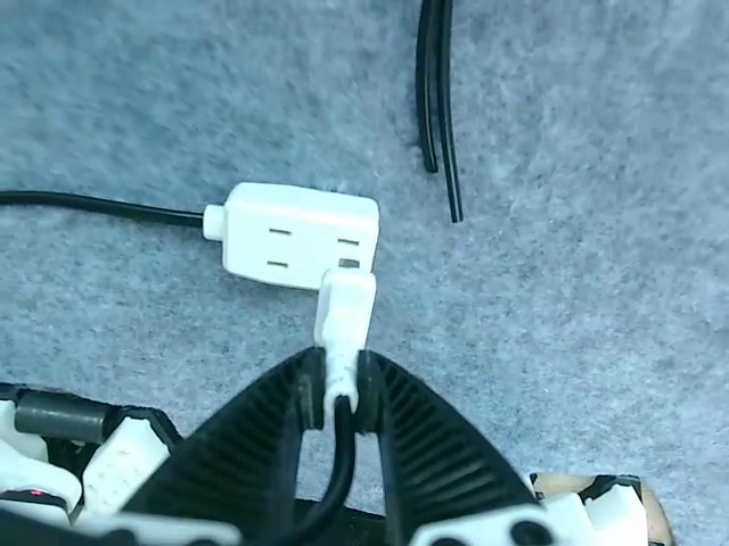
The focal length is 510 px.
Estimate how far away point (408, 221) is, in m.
0.18
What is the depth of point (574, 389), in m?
0.22
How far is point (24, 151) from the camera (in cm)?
16.8
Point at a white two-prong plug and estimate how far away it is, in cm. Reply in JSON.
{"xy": [344, 313], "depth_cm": 13.9}
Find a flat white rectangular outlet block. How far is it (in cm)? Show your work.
Location: (291, 233)
Edge pixels: (203, 222), (375, 250)
Size in the image = sqrt((375 - 203)^2 + (250 - 222)^2) = 174 px
Actual size ≈ 5.8 cm
Depth = focal length * actual size / size in the image = 510 * 5.8 / 174 = 17.0 cm
